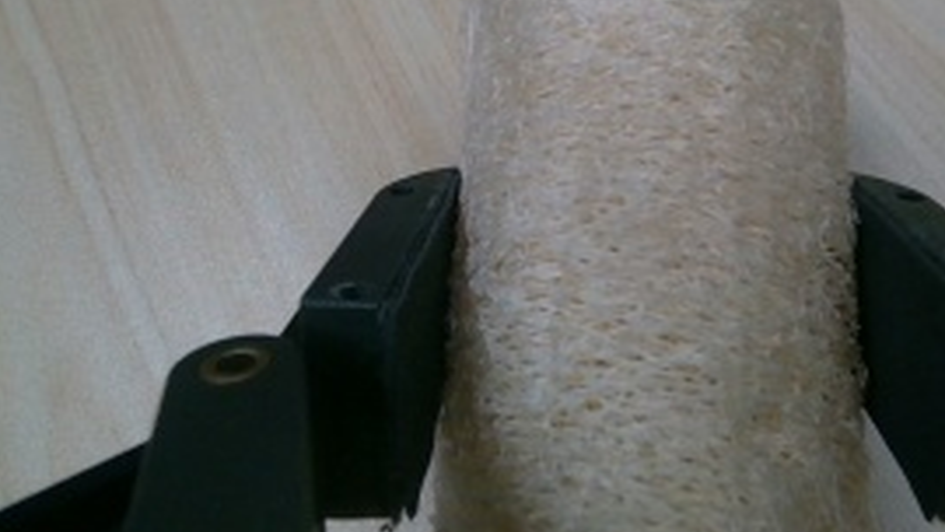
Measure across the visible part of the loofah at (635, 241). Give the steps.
Real span ≈ 4.0 cm
Edges: (467, 241), (852, 241)
Span in pixels = 852 − 467 = 385 px
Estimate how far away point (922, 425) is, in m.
0.072
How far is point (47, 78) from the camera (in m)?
0.143
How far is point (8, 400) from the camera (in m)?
0.119
